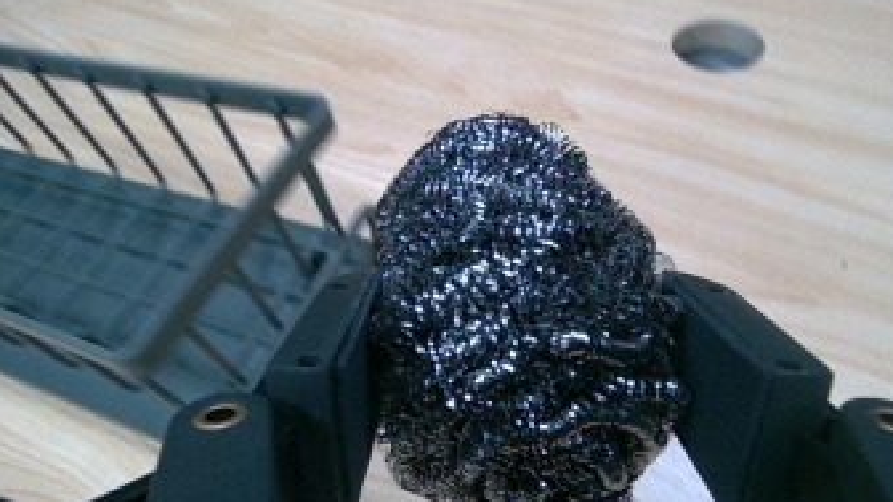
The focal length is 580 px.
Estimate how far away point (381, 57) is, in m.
0.35
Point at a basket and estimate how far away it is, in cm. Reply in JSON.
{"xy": [134, 240], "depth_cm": 23.7}
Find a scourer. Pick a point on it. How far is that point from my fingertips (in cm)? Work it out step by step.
Where the fingertips would meet: at (520, 328), depth ~ 11.2 cm
Scourer: at (532, 397), depth ~ 7.6 cm
Ahead = object depth - fingertip depth = 7.6 - 11.2 = -3.6 cm
Right of the fingertips ~ -0.1 cm
Down from the fingertips ~ 0.7 cm
Straight-line distance = sqrt(ahead**2 + right**2 + down**2) = sqrt((-3.6)**2 + (-0.1)**2 + 0.7**2) = 3.7 cm
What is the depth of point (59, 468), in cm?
22.2
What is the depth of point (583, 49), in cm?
33.5
